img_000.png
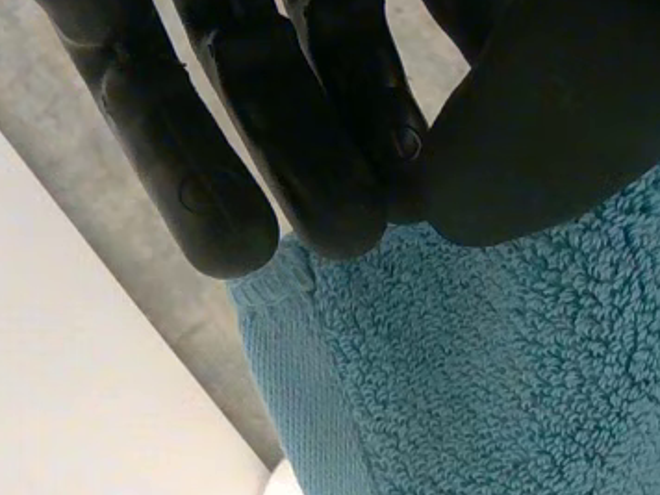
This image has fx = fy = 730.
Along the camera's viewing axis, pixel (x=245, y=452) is 62.9 centimeters out.
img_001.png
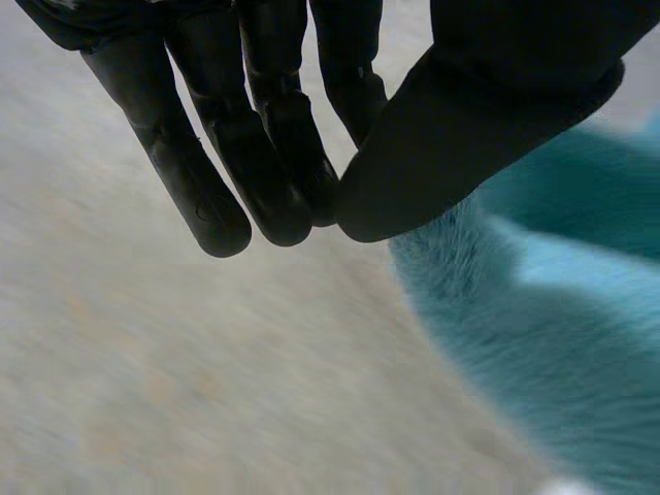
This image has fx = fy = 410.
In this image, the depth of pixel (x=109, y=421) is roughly 54.0 centimeters.
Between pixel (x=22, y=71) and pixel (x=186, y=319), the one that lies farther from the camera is pixel (x=22, y=71).
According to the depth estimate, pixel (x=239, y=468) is 54.1 centimeters from the camera.
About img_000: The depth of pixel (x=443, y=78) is 59.7 centimeters.
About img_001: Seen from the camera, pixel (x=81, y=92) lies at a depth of 69.4 centimeters.
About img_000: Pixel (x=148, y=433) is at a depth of 52.6 centimeters.
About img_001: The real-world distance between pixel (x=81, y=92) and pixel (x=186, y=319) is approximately 44.5 centimeters.
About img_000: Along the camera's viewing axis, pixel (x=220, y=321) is 64.6 centimeters out.
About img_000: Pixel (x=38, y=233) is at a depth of 57.0 centimeters.
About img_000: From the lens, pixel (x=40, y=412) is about 44.7 centimeters away.
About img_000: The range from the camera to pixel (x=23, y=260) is 53.1 centimeters.
